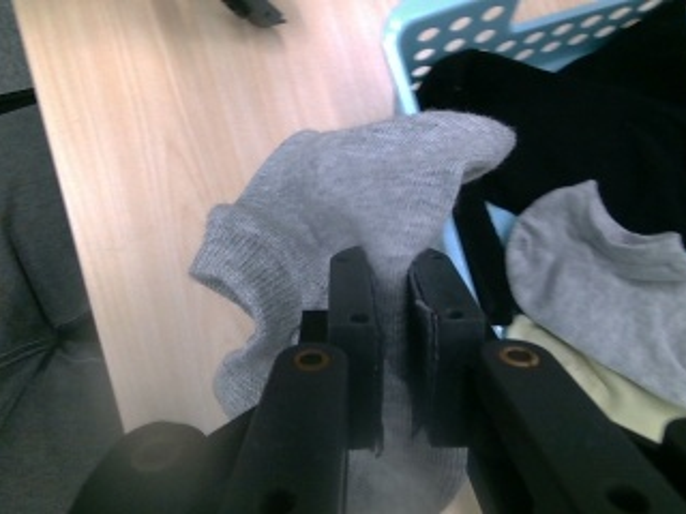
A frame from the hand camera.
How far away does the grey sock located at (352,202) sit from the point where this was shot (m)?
~0.132m.
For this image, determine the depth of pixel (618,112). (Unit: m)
~0.250m.
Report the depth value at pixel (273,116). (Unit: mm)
~276mm.
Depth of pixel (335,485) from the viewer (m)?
~0.049m.
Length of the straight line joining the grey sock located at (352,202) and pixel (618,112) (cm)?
~19.8cm.
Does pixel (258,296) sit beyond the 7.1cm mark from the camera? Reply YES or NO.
YES.
